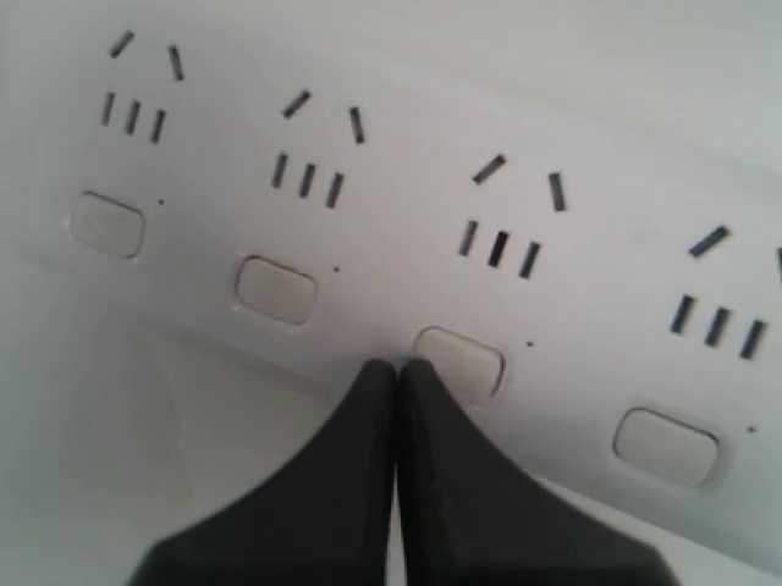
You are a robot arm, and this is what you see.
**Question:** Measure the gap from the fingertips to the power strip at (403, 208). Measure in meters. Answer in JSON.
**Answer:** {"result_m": 0.046}

